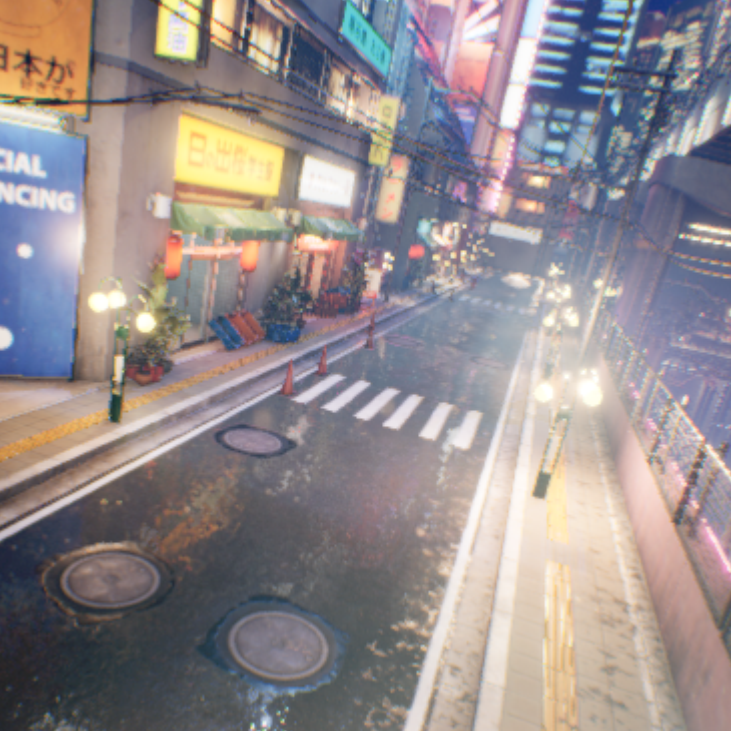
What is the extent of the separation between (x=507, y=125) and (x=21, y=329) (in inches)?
2099

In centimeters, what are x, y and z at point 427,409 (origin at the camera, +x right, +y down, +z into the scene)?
(151, 115, 1599)

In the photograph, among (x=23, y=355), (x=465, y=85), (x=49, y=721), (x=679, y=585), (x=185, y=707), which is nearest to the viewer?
(x=49, y=721)

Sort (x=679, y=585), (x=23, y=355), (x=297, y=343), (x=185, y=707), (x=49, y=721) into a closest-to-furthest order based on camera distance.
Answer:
(x=49, y=721) → (x=185, y=707) → (x=679, y=585) → (x=23, y=355) → (x=297, y=343)

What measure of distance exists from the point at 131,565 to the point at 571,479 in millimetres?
8562

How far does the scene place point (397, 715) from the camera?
5.84 metres

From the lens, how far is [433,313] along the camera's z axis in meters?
32.9

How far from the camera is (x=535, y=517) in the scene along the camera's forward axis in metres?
10.4

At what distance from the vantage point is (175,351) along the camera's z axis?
15.7 m

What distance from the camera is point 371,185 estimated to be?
33373 millimetres

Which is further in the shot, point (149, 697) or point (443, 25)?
point (443, 25)

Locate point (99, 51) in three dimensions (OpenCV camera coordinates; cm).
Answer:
(-452, -525, 1102)

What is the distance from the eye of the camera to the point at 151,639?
6113 mm

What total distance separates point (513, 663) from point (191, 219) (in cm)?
1067

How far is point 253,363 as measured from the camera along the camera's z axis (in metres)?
16.1

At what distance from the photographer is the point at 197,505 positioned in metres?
8.93

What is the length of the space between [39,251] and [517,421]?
37.7 ft

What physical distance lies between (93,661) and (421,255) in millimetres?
37826

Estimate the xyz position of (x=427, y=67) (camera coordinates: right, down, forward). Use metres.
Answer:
(3.90, -19.19, 43.51)

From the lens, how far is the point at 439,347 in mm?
24300

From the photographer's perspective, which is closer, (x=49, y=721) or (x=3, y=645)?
(x=49, y=721)

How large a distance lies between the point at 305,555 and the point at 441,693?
8.69 feet

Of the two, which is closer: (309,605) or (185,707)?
(185,707)
